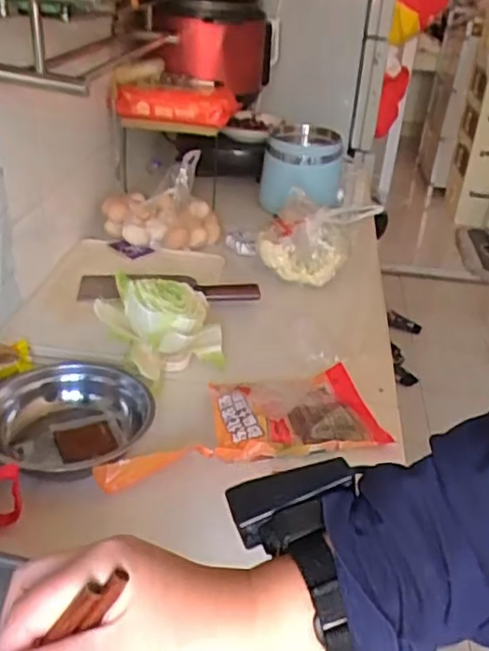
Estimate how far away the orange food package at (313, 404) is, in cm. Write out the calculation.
Edge pixels: (216, 442), (381, 426)
True size ≈ 22.0 cm
Size in pixels = √((381 - 216)² + (442 - 426)²) = 166 px
Focal length ≈ 640 px
Depth = focal length × true size / size in pixels = 640 × 22.0 / 166 = 84.8 cm
